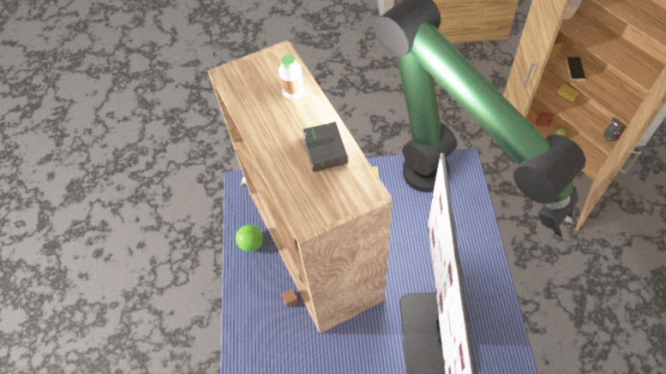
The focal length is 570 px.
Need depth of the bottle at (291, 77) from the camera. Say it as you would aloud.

One hundred seventeen centimetres.

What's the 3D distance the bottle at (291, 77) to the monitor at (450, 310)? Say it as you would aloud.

Fifty-nine centimetres.

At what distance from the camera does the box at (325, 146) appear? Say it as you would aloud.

One hundred twelve centimetres.

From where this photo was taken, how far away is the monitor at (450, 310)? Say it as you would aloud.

One hundred eighteen centimetres.

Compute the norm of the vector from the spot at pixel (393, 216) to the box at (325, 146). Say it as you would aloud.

Sixty-one centimetres.

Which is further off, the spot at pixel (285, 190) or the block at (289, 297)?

The block at (289, 297).

